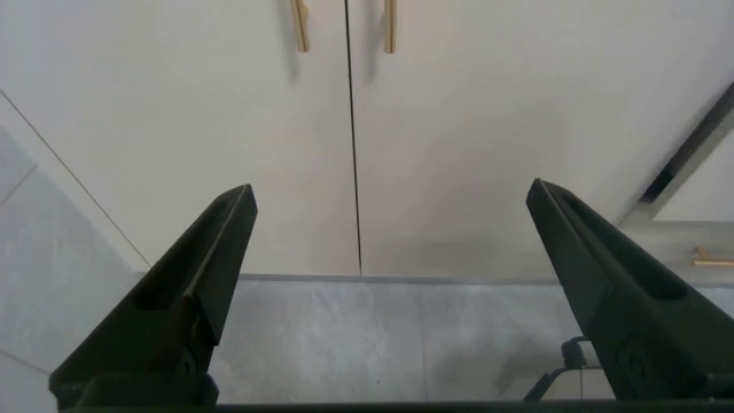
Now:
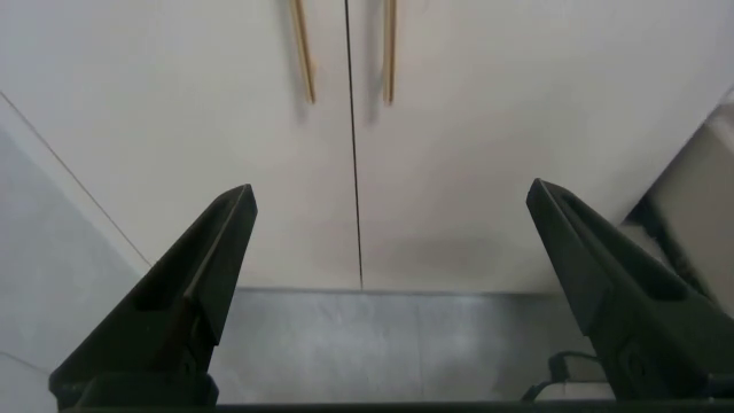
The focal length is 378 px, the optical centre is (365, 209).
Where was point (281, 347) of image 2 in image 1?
[276, 337]
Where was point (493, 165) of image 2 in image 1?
[503, 132]
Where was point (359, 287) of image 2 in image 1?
[358, 274]
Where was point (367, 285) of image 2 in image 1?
[366, 273]
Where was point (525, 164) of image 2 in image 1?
[538, 131]
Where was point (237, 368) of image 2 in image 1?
[230, 360]
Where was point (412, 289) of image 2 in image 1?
[414, 275]
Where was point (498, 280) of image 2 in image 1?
[505, 264]
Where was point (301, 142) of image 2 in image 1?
[292, 105]
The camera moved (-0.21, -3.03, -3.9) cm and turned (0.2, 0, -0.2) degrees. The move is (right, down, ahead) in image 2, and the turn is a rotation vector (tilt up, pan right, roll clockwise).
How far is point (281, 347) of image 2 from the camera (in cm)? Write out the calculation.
Match in image 1: (276, 337)
Lens distortion: small
Without the rotation = (276, 337) rotated by (-0.2, 0, 0.2) degrees = (275, 338)
Parallax in y = 338 - 347 = -9 px, too small to triangulate
Depth by eye ≈ 75.2 cm
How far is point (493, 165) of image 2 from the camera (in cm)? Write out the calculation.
Match in image 1: (503, 132)
Lens distortion: small
Without the rotation = (503, 132) rotated by (-0.2, 0, 0.2) degrees = (503, 134)
Parallax in y = 134 - 165 = -31 px
Pixels from centre = 134 - 209 = -75 px
Depth = (focal length × move down - pixels from centre × move ahead) / parallax = (378 × (-3.03) - (-75) × (-3.9)) / (-31) = (-1145.34 - 292.5) / (-31) = -1437.84 / (-31) = 46.4 cm
